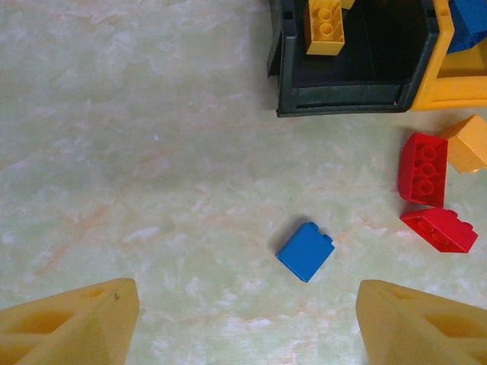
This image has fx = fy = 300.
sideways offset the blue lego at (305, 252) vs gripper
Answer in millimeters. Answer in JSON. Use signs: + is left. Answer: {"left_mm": -48}
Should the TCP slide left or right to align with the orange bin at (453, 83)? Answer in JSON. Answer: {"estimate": "right"}
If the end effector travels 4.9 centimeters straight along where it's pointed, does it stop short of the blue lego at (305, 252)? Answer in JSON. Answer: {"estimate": true}
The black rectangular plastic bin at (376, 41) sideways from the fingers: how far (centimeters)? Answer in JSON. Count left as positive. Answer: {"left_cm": -12.5}
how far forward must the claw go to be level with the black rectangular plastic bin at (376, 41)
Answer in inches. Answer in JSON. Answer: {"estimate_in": 10.2}
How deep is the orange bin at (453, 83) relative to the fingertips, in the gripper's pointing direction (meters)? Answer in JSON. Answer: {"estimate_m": 0.199}
